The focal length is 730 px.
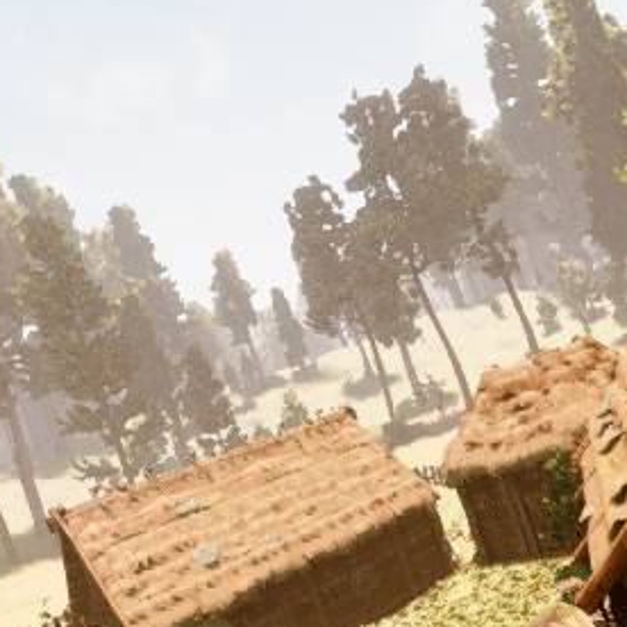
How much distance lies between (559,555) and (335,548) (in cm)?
822

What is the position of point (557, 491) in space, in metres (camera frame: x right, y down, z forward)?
(7.10, 5.18, 19.76)

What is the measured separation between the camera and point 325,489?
93.5ft

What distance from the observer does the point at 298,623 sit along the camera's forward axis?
25095mm

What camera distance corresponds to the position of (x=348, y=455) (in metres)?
30.1

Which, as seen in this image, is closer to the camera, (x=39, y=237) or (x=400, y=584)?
(x=400, y=584)

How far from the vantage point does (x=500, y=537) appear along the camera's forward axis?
24401 millimetres

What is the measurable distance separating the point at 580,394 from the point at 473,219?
59.6 metres

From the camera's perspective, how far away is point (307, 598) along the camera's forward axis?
1004 inches

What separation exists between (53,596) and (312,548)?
35223 mm

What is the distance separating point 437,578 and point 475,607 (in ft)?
22.6

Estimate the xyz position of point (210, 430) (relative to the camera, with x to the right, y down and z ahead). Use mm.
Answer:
(-10443, 12961, 80743)

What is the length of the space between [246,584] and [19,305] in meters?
69.7

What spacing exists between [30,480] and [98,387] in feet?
50.2

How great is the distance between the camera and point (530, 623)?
17.6m

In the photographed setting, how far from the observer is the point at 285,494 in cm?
2798

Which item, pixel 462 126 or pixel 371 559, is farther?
pixel 462 126

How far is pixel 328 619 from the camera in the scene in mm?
25617

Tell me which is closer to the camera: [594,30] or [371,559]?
[371,559]

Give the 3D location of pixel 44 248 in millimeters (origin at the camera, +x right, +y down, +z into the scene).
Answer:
(-25961, -5901, 80506)

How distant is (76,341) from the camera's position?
3006 inches
